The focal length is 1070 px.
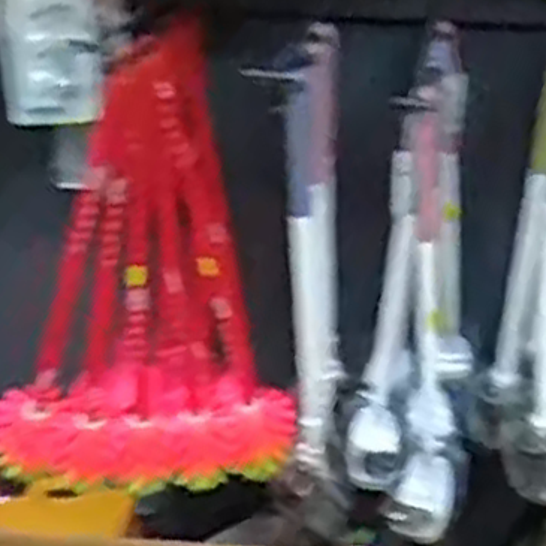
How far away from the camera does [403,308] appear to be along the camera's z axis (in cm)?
121.8

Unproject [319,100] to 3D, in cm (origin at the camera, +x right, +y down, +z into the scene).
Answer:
(5.0, -18.4, 113.9)

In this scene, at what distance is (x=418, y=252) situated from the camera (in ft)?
3.602

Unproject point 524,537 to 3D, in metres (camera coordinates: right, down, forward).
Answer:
(0.340, 0.356, 1.470)

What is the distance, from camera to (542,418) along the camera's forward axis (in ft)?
3.934

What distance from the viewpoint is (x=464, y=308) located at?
50.02 inches

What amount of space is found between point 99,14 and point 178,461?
504 mm

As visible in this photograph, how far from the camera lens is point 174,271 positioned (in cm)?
116.9

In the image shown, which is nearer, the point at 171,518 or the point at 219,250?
the point at 219,250

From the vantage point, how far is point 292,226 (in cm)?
122.7

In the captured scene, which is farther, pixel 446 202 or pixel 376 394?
pixel 376 394

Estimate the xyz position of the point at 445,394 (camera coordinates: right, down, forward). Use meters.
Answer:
(0.204, 0.143, 1.281)

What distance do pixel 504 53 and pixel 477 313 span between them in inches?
12.69

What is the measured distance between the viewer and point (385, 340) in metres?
1.254

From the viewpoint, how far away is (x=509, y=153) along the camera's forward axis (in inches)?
49.25

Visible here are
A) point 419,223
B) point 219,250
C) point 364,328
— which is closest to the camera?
point 419,223

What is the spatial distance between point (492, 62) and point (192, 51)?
13.42 inches

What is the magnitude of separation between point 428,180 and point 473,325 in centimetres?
24.7

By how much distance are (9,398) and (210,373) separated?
228 mm

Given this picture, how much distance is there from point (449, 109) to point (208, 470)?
494 mm

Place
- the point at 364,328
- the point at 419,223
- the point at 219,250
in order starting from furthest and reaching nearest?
the point at 364,328
the point at 219,250
the point at 419,223

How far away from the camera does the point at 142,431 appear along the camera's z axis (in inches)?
48.31
